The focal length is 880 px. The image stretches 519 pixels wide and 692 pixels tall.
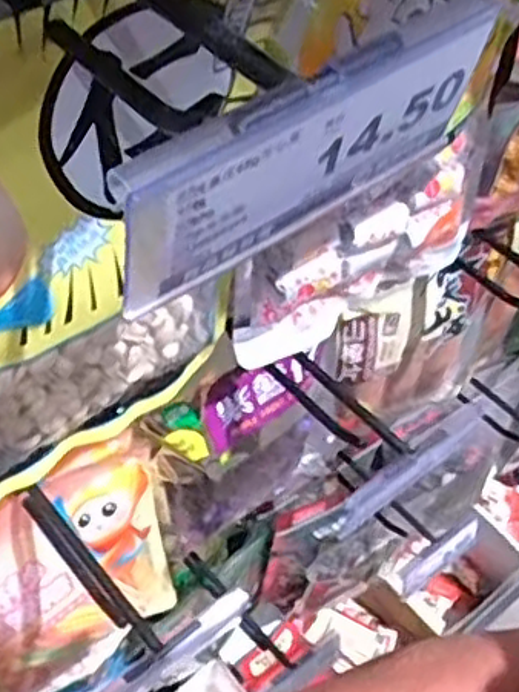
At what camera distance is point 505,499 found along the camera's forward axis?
4.460 feet

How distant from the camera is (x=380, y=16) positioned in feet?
1.219

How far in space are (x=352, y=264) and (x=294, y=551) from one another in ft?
1.811

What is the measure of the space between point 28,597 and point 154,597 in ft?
0.479

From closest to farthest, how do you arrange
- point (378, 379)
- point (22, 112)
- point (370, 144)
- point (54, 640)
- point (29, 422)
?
point (370, 144) → point (22, 112) → point (29, 422) → point (54, 640) → point (378, 379)

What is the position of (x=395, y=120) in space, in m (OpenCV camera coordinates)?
(0.031, -0.052, 0.209)

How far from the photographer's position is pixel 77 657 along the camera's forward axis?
64.0 centimetres

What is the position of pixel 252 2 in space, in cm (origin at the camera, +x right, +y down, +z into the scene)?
(-0.3, -11.4, 30.2)

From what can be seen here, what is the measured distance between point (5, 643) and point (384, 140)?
0.457 metres

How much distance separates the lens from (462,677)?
39.6cm

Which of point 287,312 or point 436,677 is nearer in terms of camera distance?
point 436,677

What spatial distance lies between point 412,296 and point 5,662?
39.0 cm

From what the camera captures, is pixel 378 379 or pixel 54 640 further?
pixel 378 379

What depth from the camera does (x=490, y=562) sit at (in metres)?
1.260

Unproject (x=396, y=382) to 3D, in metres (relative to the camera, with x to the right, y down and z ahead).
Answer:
(0.113, 0.031, 0.734)

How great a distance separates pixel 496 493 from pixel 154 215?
126.6cm

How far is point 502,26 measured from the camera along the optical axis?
423 mm

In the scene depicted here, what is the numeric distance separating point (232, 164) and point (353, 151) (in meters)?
0.041

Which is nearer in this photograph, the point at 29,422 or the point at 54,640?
the point at 29,422

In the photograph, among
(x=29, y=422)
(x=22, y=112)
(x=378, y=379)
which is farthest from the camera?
(x=378, y=379)

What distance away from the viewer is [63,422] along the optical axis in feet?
1.323

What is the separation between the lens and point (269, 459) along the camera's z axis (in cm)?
67.4

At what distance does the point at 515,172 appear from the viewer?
1.707 ft
